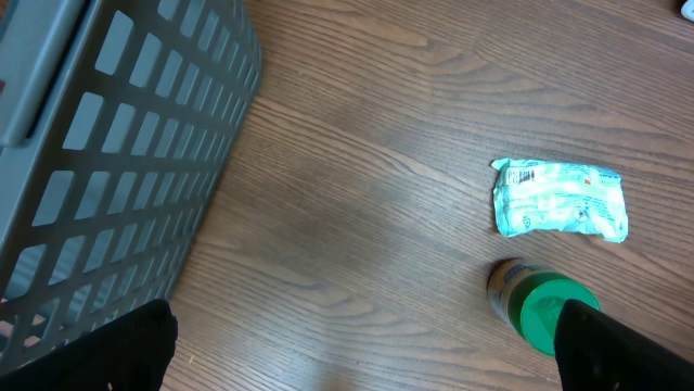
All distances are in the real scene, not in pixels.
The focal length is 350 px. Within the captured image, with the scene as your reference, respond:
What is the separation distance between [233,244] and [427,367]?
9.93 inches

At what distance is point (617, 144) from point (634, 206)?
6.7 centimetres

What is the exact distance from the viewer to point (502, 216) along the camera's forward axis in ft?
1.163

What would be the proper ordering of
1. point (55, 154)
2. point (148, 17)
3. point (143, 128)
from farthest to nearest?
1. point (143, 128)
2. point (148, 17)
3. point (55, 154)

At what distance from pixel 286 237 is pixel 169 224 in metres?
0.131

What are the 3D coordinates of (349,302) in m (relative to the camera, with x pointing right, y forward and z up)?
(0.002, 0.385, -0.116)

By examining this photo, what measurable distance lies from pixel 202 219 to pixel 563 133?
1.308ft

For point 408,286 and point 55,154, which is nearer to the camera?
point 55,154

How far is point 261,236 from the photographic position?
0.390 metres

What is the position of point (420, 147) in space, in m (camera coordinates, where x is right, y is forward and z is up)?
(0.076, 0.374, 0.052)

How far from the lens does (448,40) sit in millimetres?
369

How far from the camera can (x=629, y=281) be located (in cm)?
36.3

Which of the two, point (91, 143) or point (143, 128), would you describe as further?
point (143, 128)

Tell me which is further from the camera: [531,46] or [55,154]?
[531,46]

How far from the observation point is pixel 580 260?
0.366m

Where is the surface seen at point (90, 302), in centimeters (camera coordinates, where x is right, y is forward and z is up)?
(-15.9, 21.5, -6.5)

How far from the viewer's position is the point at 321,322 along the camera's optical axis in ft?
1.274

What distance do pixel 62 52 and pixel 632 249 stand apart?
1.560ft

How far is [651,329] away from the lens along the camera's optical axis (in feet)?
1.191

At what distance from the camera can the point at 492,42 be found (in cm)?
36.6

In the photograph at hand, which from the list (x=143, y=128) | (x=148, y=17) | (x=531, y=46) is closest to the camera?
(x=148, y=17)

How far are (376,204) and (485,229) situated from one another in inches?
4.63

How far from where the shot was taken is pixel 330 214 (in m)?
0.384
